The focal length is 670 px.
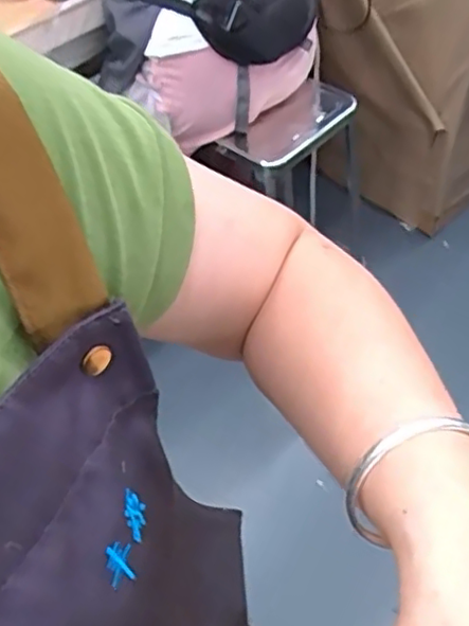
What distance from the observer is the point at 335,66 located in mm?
1698

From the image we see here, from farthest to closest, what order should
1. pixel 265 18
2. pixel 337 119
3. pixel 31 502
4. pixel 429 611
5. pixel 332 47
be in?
pixel 332 47, pixel 337 119, pixel 265 18, pixel 31 502, pixel 429 611

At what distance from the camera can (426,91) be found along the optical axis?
157.7 centimetres

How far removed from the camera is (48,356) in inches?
8.69

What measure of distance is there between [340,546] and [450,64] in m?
1.06

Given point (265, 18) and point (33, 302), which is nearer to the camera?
point (33, 302)

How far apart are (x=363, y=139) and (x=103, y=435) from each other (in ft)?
5.52

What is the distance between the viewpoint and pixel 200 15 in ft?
3.61

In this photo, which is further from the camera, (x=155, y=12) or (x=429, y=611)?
(x=155, y=12)

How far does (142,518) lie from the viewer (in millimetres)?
265

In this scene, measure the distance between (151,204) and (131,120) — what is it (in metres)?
0.03

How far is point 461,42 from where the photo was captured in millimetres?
1423

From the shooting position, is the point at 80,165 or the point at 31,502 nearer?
the point at 31,502

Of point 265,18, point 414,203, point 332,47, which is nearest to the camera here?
point 265,18

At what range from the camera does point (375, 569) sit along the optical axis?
1.26 metres

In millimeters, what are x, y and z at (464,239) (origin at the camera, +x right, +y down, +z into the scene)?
(648, -206, 1878)

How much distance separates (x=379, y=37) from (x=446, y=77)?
17.7 centimetres

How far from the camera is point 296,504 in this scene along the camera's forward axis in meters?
1.41

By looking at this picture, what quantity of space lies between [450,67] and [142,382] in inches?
56.99

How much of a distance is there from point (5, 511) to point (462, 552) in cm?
13.7

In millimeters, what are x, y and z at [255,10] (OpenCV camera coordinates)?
(35, -487, 1102)

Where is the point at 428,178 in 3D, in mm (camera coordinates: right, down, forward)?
(509, -353, 1759)

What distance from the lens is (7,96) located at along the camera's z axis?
0.724 ft
